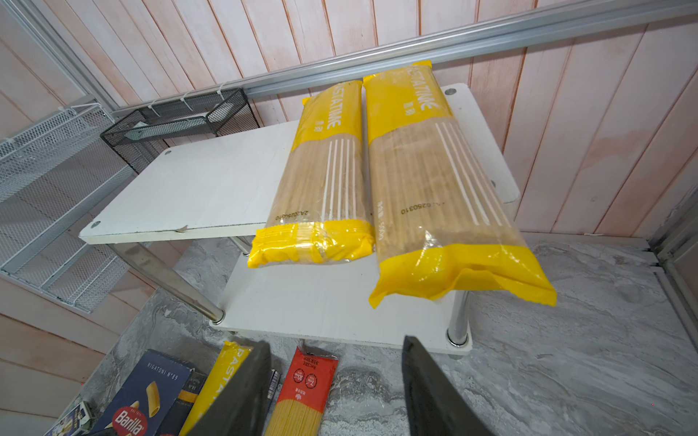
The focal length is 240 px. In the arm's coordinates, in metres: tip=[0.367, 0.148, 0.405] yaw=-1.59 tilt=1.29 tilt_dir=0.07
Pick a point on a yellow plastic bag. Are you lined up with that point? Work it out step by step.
Yellow plastic bag: at (449, 242)
Spot straight below the gripper: below the picture
Gap right in the picture: about 0.062 m
Gap up in the picture: about 0.050 m
Picture right, in the arm's axes = (cos(yaw), sin(yaw)) = (cos(-1.59), sin(-1.59)) = (-0.019, -1.000)
Picture up, in the arm's axes = (-sin(yaw), cos(yaw)) = (1.000, -0.019)
Move = gap right * picture right + gap up * picture up = 0.062 * (-0.019, -1.000) + 0.050 * (1.000, -0.019) = (0.049, -0.063) m
New position = tip + move = (0.367, 0.148) + (0.049, -0.063) = (0.416, 0.085) m
Distance to move = sqrt(0.049^2 + (-0.063)^2) = 0.080 m
Lined up (within 0.02 m)? 0.080 >= 0.02, so no
